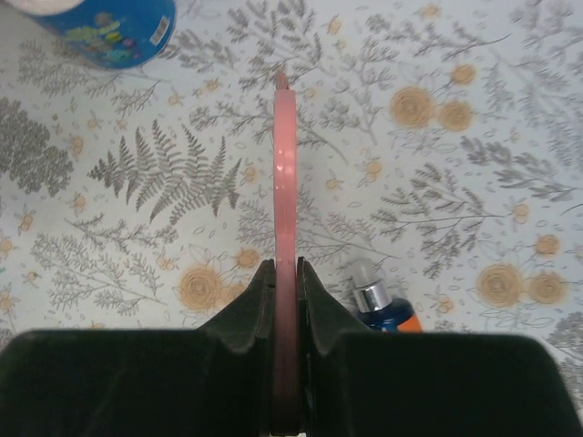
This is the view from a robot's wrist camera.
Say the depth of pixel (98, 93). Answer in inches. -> 14.2 inches
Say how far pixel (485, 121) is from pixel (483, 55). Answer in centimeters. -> 6.1 centimeters
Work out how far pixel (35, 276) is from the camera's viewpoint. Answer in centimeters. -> 36.5 centimeters
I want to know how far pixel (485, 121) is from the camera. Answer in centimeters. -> 32.6 centimeters
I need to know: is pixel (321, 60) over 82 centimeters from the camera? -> No
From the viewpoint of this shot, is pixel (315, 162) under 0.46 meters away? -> Yes
